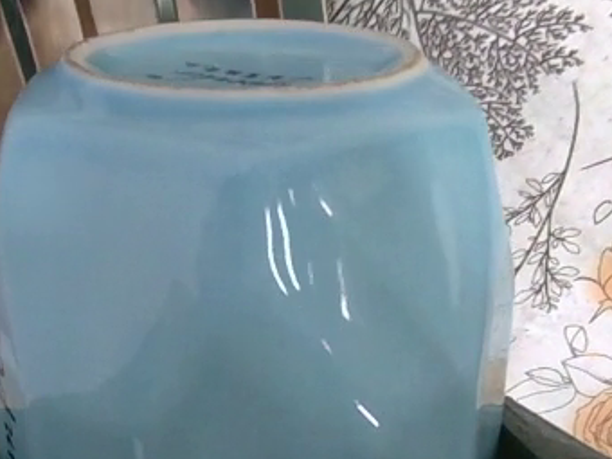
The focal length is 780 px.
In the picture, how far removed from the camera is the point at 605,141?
0.20 meters

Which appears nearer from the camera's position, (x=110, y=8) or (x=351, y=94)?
(x=351, y=94)

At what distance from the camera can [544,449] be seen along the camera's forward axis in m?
0.11

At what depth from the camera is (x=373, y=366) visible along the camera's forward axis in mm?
87

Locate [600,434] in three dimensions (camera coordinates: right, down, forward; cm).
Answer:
(9.1, 6.4, 23.8)

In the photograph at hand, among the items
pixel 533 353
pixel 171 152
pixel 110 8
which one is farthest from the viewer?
pixel 533 353

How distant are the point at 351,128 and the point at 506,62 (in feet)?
0.40

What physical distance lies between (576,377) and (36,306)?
18.6 cm

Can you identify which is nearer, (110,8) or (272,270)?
(272,270)

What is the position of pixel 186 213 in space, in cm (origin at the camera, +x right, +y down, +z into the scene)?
(-1.2, -0.2, 8.0)

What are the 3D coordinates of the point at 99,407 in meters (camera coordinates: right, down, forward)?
(-0.023, 0.020, 0.085)

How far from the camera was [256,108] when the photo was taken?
0.08 m

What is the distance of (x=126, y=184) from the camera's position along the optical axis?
81 millimetres

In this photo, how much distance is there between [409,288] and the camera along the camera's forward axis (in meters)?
0.09

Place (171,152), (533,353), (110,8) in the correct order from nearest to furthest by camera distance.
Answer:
(171,152)
(110,8)
(533,353)

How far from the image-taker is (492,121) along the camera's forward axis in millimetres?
202

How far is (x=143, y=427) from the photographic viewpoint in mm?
85

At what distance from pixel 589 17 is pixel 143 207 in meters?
0.14

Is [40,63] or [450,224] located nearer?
[450,224]

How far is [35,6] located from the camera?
0.21 m

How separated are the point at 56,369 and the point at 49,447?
1.1 cm

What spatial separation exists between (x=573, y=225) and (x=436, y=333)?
0.433 ft
